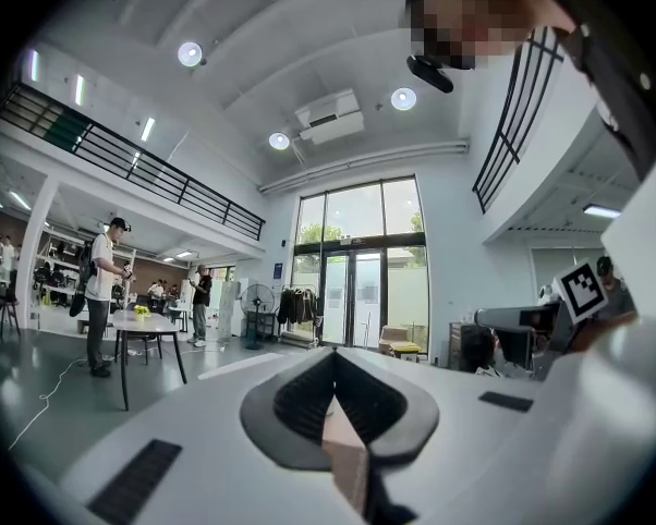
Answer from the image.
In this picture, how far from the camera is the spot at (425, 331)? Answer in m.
2.96
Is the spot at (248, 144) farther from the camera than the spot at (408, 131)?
yep
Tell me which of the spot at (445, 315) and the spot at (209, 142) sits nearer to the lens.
spot at (445, 315)
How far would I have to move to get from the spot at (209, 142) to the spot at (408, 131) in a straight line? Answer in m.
5.38
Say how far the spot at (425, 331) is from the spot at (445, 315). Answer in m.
0.56
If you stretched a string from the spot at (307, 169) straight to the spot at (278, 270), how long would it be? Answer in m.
3.22
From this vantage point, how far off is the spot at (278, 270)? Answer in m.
4.46
